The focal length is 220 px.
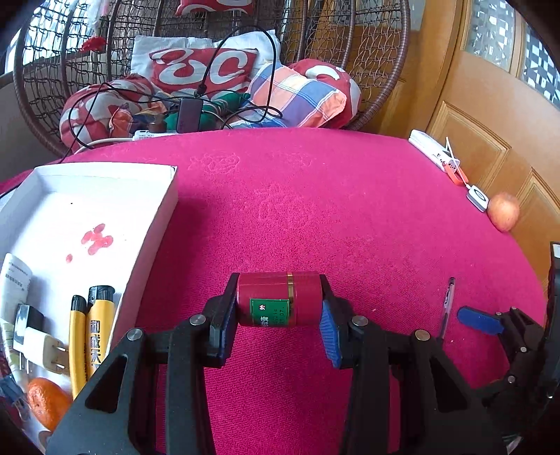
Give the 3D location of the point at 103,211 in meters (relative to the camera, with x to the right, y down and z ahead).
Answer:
(-0.182, -0.018, 0.171)

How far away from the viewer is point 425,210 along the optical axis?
10.36 inches

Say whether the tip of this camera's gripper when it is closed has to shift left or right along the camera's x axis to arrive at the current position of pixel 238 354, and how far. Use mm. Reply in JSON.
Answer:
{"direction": "left", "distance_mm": 24}

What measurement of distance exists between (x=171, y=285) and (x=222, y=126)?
0.340 m

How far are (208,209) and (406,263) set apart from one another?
207 millimetres

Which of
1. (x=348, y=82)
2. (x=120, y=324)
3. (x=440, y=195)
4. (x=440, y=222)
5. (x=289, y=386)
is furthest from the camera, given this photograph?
(x=348, y=82)

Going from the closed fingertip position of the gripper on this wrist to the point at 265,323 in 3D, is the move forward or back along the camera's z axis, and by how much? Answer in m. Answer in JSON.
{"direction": "back", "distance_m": 0.034}

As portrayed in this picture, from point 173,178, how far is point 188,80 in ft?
1.956

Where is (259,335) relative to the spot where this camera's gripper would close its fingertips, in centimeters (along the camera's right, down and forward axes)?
(-1.2, 3.7, 0.1)

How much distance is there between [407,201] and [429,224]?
48mm

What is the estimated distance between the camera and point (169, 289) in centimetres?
14.1

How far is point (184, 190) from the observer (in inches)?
8.48

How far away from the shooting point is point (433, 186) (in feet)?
1.073

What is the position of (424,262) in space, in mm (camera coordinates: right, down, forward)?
(163, 37, 196)

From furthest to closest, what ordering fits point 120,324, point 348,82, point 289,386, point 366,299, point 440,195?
point 348,82 → point 440,195 → point 366,299 → point 289,386 → point 120,324

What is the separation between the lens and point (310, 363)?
12.2cm

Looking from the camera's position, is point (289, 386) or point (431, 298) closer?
point (289, 386)

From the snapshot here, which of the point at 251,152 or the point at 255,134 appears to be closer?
the point at 251,152

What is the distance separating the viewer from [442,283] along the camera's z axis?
179 mm

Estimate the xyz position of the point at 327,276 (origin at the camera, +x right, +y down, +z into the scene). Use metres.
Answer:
(0.042, 0.039, 0.171)

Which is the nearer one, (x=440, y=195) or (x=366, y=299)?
(x=366, y=299)

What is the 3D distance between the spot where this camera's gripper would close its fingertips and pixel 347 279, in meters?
0.072

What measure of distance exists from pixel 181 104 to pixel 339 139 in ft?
0.956

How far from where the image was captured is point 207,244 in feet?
0.571

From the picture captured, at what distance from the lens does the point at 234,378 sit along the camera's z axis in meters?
0.109

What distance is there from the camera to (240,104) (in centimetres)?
53.6

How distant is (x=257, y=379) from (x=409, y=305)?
0.142 m
